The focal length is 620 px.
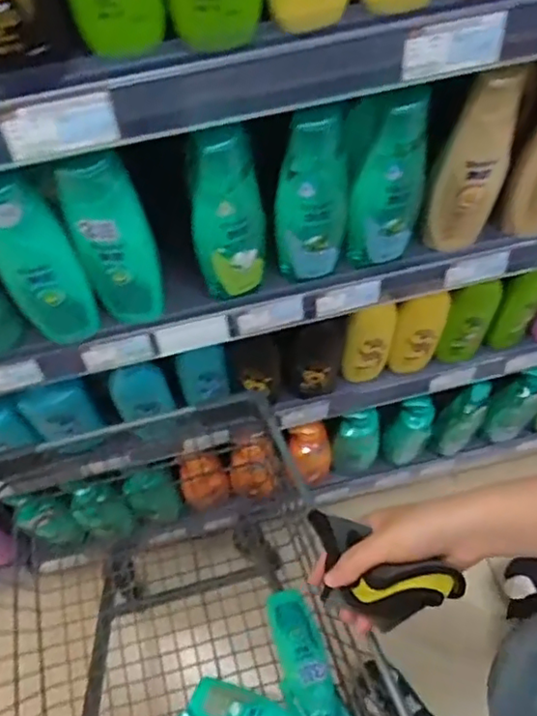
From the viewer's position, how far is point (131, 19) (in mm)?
411

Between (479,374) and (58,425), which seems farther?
(479,374)

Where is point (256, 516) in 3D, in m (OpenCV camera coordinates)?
(-0.024, 0.322, 1.225)

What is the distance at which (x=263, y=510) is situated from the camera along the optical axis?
4.022 ft

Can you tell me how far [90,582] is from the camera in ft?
2.852

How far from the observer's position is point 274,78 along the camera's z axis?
0.462 meters

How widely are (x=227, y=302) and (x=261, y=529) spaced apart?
599mm

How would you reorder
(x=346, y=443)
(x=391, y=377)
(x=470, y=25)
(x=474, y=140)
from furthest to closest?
(x=346, y=443) > (x=391, y=377) > (x=474, y=140) > (x=470, y=25)

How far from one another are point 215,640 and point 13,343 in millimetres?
493

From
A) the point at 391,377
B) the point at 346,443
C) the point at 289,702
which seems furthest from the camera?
the point at 346,443

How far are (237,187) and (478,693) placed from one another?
1201mm

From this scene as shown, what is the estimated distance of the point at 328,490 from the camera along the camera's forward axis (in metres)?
1.305

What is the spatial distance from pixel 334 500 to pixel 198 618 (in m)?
0.527

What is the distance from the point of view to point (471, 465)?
137.8 cm

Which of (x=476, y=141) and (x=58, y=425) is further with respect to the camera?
(x=58, y=425)

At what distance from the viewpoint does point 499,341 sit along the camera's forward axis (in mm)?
1009

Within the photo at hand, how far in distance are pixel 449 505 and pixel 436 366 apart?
1.981 feet

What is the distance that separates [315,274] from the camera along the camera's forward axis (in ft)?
2.306

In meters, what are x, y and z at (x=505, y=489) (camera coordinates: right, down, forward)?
(0.171, 0.096, 0.445)

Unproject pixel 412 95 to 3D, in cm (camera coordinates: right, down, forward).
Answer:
(12.0, -21.6, 52.9)

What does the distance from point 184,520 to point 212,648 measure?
0.333m

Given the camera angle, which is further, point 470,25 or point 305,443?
point 305,443

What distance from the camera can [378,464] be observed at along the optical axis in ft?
4.158
